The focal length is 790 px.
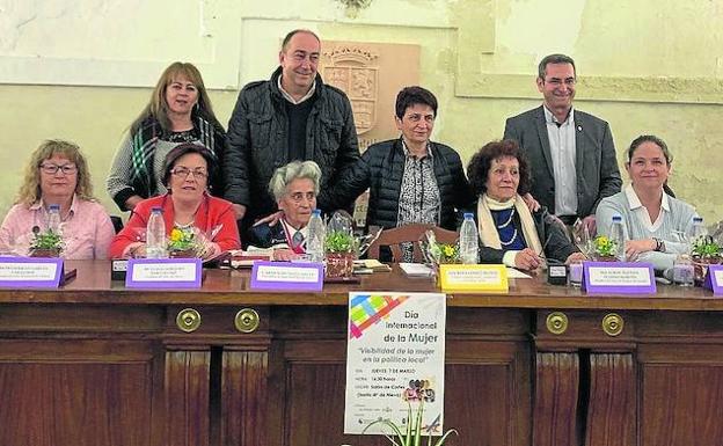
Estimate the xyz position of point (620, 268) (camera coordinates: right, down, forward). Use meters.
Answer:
(0.76, 0.13, 2.30)

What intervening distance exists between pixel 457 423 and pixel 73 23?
3752 millimetres

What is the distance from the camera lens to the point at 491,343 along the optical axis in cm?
231

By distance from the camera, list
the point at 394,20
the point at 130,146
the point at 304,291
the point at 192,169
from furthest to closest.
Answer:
the point at 394,20, the point at 130,146, the point at 192,169, the point at 304,291

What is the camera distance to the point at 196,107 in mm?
3688

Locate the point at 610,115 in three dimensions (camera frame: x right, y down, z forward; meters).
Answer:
(1.65, -0.72, 5.23)

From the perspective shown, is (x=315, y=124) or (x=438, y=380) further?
(x=315, y=124)

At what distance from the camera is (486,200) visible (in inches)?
129

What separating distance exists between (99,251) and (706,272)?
7.31 feet

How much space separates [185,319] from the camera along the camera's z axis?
86.8 inches

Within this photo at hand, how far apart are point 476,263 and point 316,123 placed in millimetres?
1423

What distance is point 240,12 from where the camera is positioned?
193 inches

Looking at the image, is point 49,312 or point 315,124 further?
point 315,124

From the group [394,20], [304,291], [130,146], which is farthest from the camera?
[394,20]

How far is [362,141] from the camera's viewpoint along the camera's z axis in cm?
506

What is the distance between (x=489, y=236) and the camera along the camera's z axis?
3191mm

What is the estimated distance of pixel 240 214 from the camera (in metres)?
3.54

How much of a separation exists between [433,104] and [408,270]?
101 centimetres

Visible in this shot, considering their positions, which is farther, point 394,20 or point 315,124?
point 394,20

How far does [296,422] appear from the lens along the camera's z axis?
7.52 ft

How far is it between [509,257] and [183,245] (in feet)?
4.08

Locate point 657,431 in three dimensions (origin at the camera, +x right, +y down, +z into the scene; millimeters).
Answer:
(867, 611, 2305)

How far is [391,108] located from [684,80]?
6.45ft
